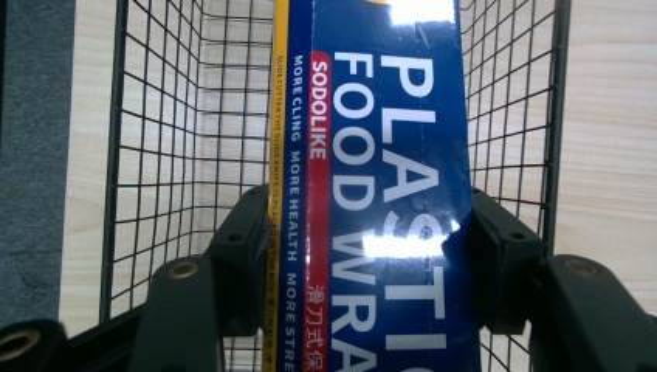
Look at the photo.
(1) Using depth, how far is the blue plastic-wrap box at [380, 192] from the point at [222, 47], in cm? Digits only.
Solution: 14.5
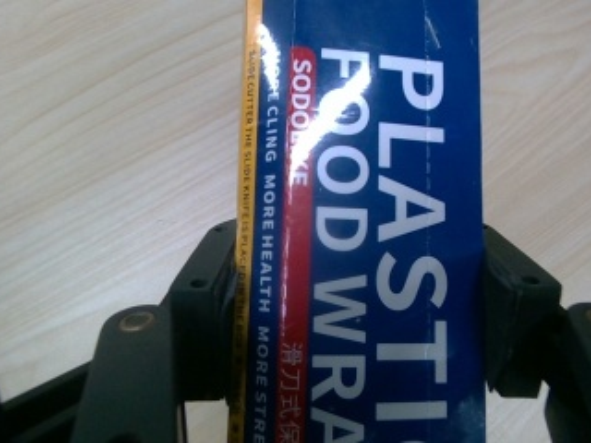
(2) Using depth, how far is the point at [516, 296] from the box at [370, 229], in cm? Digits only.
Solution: 2.8
